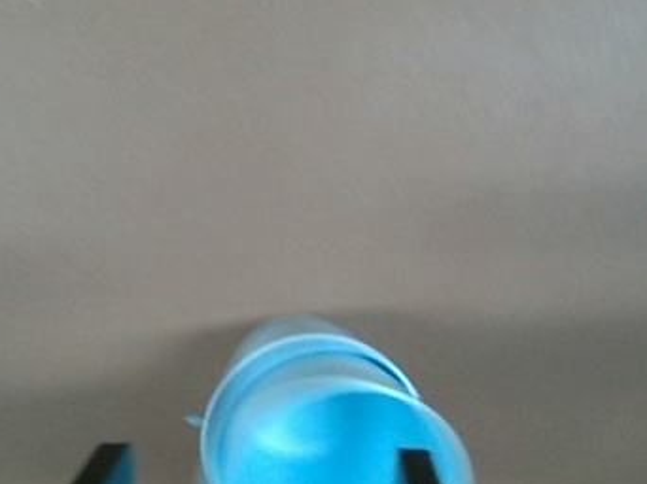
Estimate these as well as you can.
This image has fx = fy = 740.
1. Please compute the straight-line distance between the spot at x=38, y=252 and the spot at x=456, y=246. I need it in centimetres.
Close to 18.3 cm.
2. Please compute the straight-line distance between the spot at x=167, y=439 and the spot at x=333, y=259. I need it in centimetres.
Close to 11.0 cm.
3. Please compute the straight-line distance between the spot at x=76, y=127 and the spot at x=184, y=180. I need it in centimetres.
Close to 5.0 cm.
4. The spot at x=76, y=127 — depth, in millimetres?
I'd say 307 mm.
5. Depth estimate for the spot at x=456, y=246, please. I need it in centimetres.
The spot at x=456, y=246 sits about 33.2 cm away.
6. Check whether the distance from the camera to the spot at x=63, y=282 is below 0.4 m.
Yes
